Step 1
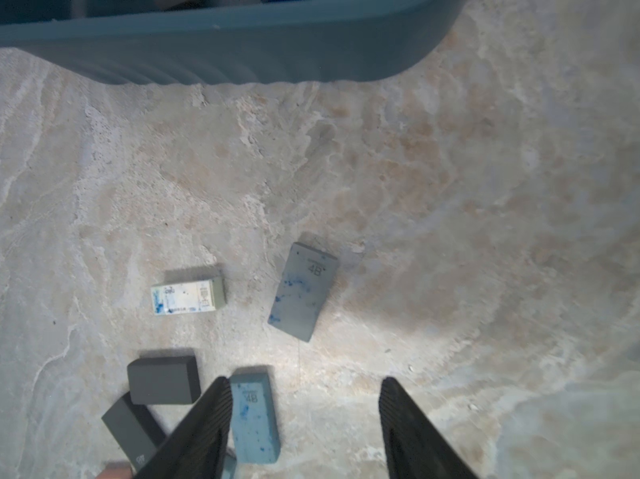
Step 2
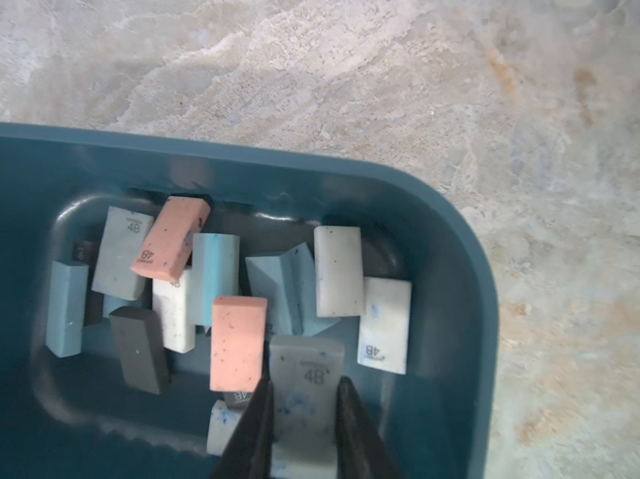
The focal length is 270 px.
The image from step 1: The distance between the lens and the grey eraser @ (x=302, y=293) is 5.5in.
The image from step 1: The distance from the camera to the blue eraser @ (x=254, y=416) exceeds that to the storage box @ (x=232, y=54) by 1.8in.
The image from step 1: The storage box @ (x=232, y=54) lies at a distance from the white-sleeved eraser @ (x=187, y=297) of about 4.6in.
